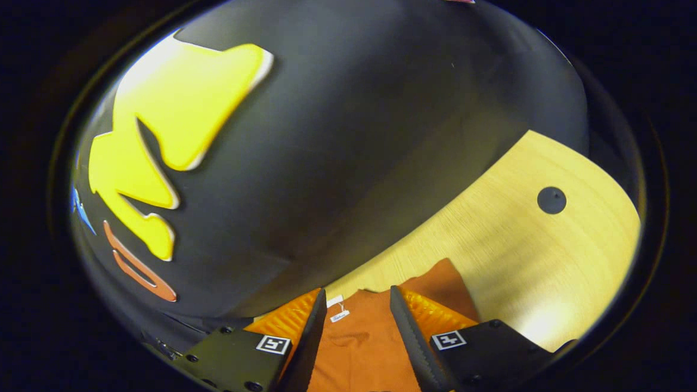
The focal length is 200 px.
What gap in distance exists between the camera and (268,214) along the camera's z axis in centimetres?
23.4

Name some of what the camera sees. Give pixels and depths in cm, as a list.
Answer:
- garment [362,346]: 27.2 cm

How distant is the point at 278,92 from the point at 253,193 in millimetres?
132

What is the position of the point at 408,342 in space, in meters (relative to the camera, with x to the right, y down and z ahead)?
(0.033, 0.094, 0.074)

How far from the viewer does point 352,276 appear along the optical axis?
1.453ft

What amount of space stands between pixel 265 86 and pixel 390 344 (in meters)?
0.454

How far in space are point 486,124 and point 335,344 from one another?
58.8 centimetres

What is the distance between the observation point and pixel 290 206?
23.6 cm

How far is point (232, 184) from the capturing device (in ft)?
0.636

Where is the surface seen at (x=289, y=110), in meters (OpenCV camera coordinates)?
(-0.058, -0.095, 0.164)

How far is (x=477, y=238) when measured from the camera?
0.921 feet

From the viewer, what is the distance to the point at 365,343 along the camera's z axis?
0.275 metres

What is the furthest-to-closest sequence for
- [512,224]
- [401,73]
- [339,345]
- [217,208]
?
[339,345], [512,224], [217,208], [401,73]

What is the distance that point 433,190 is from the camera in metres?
0.311

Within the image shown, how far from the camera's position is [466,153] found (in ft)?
0.900

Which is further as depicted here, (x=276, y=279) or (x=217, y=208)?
(x=276, y=279)

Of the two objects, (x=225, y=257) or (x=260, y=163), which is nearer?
(x=260, y=163)

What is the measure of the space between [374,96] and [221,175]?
7.55 inches
